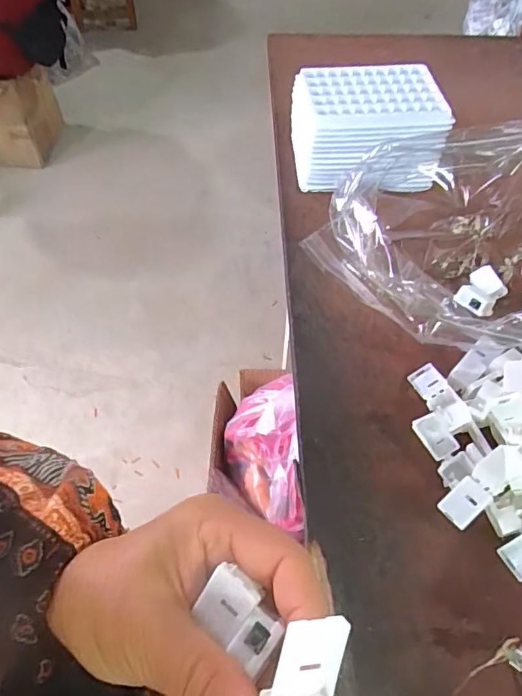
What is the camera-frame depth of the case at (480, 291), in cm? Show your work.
Opposite edges: (491, 266), (460, 306)
Real size across the line of sight ≈ 4.0 cm
Apparent size = sqrt((491 - 460)^2 + (306 - 266)^2) = 51 px
Focal length ≈ 500 px
Distance = focal length * real size / apparent size = 500 * 4.0 / 51 = 39.2 cm
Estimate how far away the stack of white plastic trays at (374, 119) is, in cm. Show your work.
Opposite edges: (291, 121), (455, 121)
Real size across the line of sight ≈ 15.5 cm
Apparent size = 455 - 291 = 164 px
Distance = focal length * real size / apparent size = 500 * 15.5 / 164 = 47.3 cm
